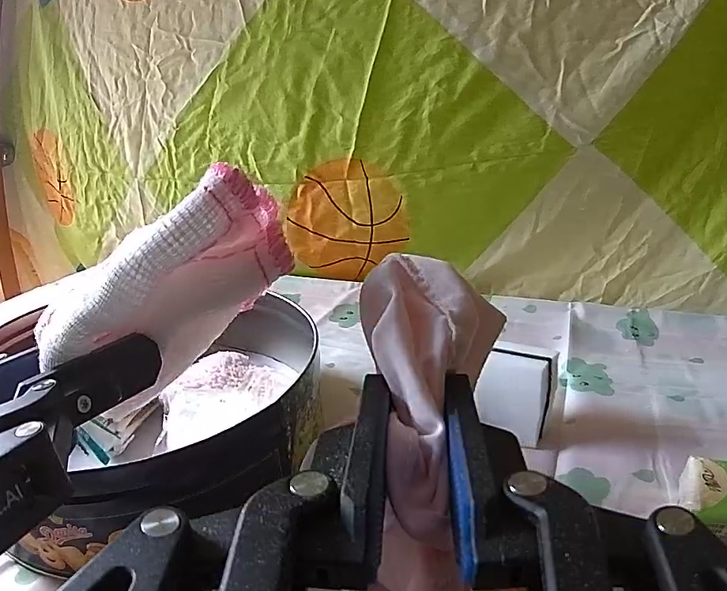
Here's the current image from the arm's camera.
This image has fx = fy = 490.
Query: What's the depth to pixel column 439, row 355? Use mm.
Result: Estimated at 115 mm.
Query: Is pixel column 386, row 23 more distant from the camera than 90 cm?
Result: no
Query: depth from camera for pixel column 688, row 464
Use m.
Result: It's about 0.201 m away.
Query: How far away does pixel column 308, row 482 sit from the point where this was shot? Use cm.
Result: It's about 8.0 cm away.
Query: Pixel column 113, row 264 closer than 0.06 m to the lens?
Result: no
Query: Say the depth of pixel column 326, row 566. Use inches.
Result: Around 2.6 in.
